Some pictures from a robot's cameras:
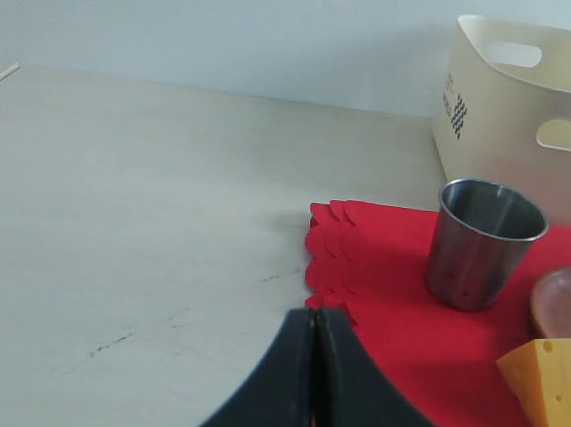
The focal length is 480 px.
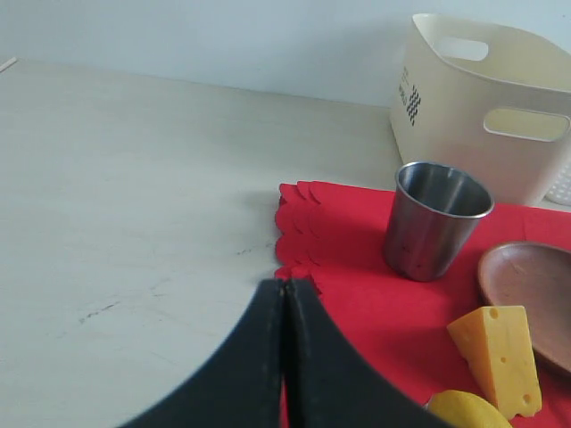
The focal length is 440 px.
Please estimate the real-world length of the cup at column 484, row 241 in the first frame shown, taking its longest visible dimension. 9.7 centimetres.
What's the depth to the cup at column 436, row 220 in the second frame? 31.9 centimetres.
